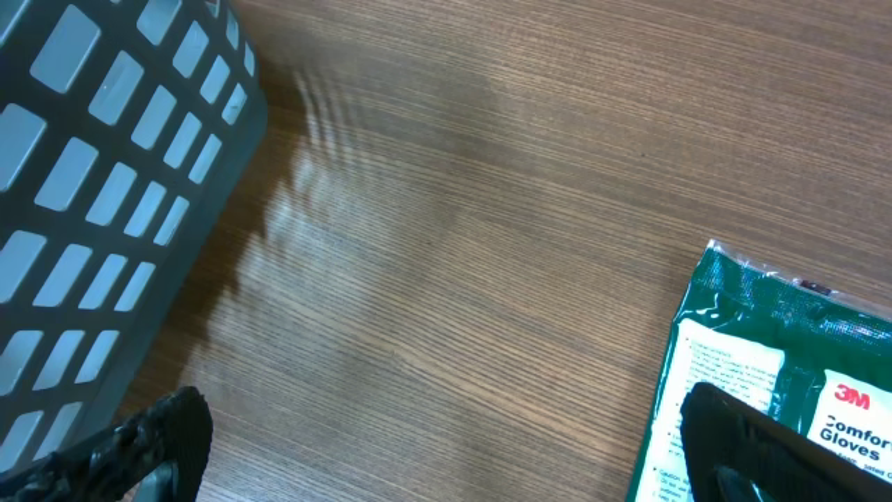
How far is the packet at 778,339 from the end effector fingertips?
About 0.223 m
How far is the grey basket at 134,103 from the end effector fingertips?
About 0.179 m
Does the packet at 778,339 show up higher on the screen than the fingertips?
Yes
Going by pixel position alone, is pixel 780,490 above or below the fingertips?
Below
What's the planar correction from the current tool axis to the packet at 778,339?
0.173 m to the right, then 0.072 m down
